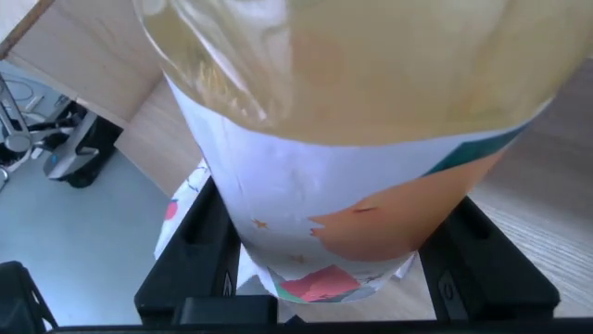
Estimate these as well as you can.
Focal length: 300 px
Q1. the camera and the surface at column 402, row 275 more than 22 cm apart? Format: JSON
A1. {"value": true}

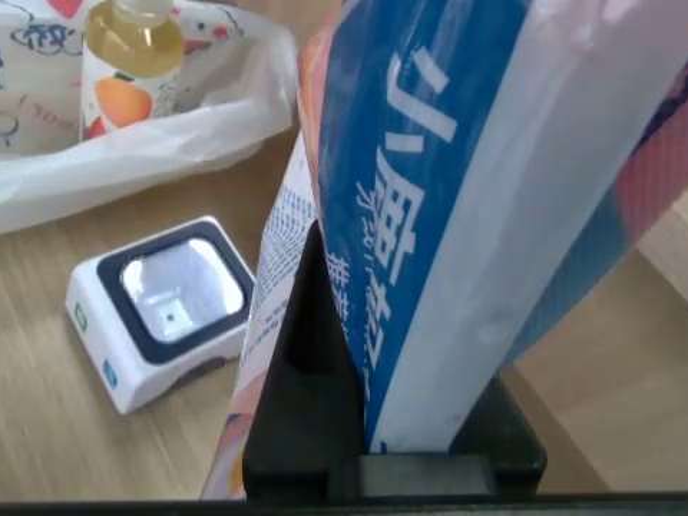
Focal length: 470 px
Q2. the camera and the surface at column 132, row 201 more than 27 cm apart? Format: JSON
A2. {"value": true}

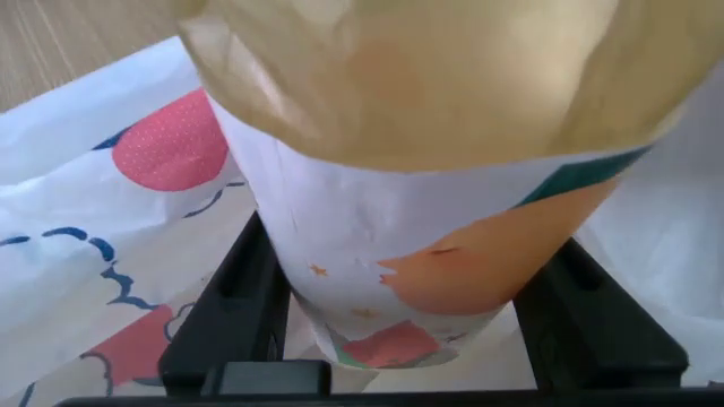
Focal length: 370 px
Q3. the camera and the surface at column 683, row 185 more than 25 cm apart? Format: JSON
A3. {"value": false}

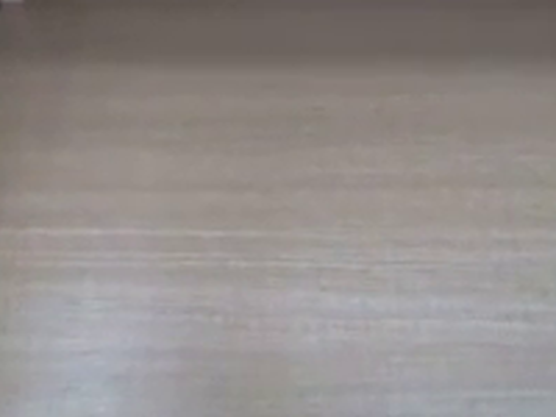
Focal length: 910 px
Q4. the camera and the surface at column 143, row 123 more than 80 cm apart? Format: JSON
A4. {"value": false}

